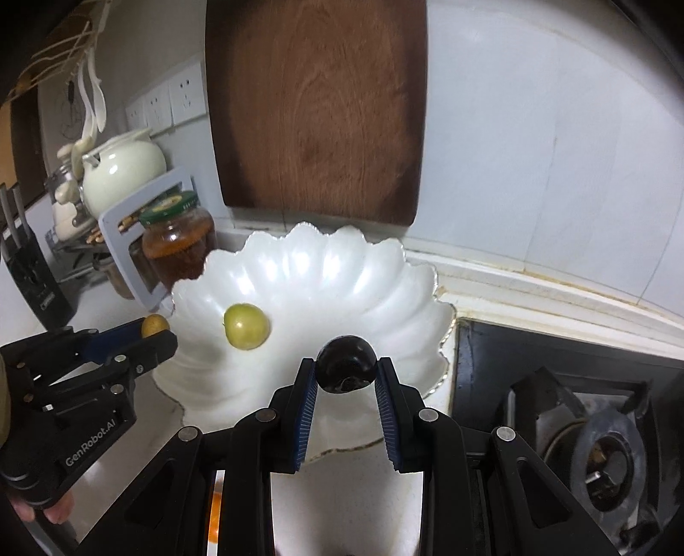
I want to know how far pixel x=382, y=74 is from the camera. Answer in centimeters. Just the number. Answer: 18.0
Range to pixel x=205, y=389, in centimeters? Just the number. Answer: 20.7
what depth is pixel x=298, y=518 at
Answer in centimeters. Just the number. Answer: 14.6
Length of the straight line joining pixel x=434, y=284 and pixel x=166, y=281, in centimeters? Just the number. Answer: 31.7
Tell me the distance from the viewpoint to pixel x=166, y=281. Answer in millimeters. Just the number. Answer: 281
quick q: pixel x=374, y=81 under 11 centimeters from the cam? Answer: no
